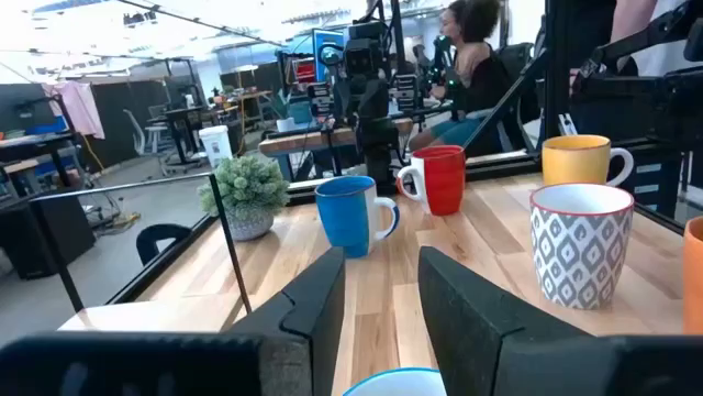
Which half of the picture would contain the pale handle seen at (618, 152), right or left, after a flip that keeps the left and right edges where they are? Right
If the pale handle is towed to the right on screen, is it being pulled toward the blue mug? No
